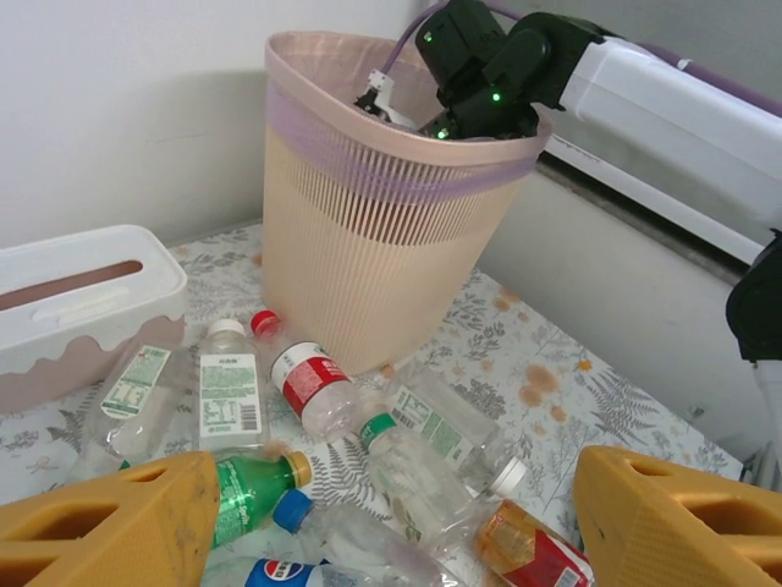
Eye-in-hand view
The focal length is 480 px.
Q: Sideways move to line up with the bin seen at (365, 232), please. (Unit: centimeters) No need to be exact. Spell it out.
A: Left by two centimetres
Q: How far should the end effector advance along its axis to be level with the bin (centimeters)? No need to be exact. Spell it out.
A: Thirty-three centimetres
